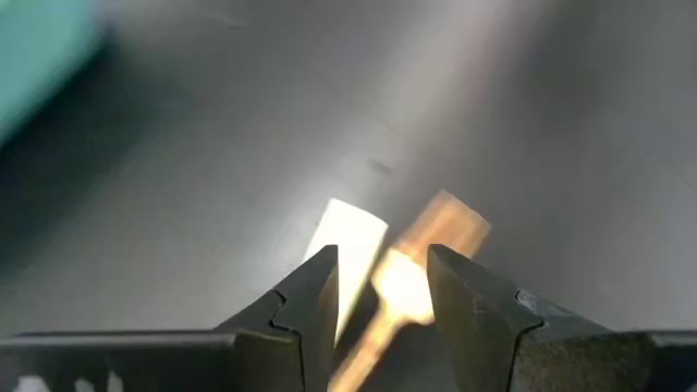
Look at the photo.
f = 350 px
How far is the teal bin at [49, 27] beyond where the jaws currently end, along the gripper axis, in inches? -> 2.9 in
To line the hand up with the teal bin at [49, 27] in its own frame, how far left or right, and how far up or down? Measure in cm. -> 14.4 cm to the left, 7.4 cm up
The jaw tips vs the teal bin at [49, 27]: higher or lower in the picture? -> lower
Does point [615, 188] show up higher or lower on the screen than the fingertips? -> higher
